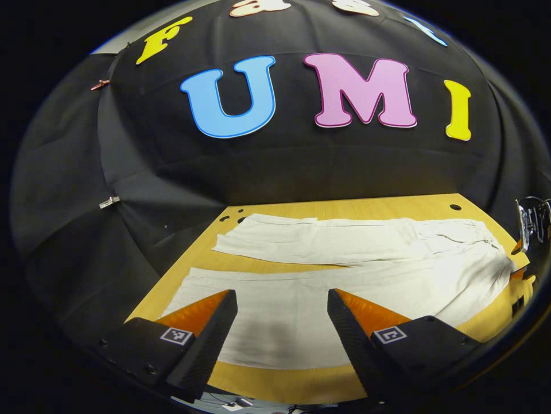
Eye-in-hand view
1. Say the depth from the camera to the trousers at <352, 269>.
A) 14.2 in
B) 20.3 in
A
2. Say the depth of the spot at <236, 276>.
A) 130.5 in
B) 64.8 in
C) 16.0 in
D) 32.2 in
C
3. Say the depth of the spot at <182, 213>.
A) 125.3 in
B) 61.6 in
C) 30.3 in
C
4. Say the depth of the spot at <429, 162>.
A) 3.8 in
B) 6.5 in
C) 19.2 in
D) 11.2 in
C
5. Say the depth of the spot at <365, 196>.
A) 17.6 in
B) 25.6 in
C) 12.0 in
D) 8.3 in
B
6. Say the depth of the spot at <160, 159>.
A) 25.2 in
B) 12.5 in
A
